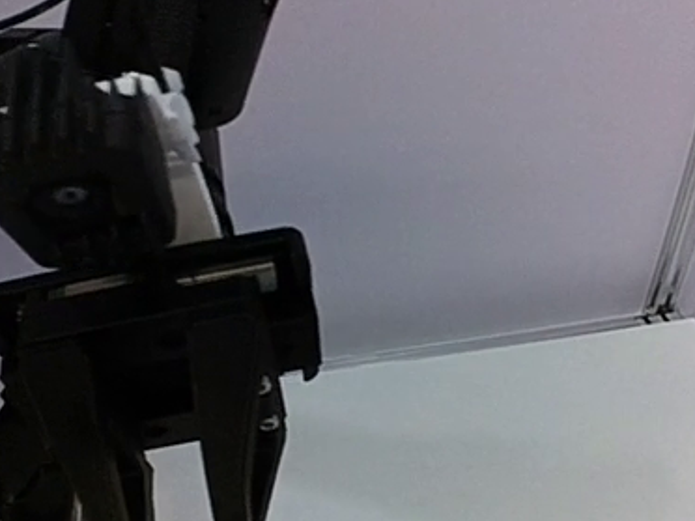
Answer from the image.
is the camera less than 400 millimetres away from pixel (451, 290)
No.
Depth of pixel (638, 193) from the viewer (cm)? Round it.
Maybe 72 centimetres.
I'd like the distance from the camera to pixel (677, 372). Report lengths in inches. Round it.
I'd say 26 inches.
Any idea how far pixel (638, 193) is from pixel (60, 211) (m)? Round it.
My estimate is 0.73 metres.
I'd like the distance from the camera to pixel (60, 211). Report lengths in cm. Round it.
Roughly 12 centimetres.
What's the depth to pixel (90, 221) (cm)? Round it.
I'd say 13 centimetres.
